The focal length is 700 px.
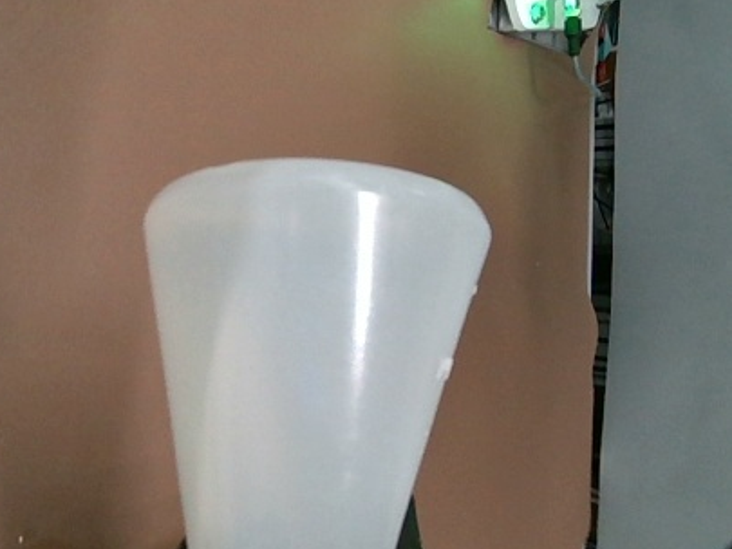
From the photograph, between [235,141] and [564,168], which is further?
[564,168]

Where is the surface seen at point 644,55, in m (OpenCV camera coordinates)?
(0.501, -0.396, 1.261)

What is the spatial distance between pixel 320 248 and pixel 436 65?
44.0 cm

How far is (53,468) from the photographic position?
333 mm

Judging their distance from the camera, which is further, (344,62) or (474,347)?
(474,347)

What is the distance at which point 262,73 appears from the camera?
41.3cm

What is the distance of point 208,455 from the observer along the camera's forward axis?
0.14m

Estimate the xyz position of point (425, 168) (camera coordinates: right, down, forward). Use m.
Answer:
(0.045, -0.081, 0.533)

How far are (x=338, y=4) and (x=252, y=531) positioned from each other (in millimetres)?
396

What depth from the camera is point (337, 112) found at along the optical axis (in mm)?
460

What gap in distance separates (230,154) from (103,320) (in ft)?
0.39

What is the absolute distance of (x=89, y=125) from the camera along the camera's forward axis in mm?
337

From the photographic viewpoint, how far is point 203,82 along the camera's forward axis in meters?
0.38

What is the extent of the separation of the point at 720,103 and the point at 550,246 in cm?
70.5

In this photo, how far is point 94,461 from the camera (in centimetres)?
34.9

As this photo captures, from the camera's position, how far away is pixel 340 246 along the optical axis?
130mm

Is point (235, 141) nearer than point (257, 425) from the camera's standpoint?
No
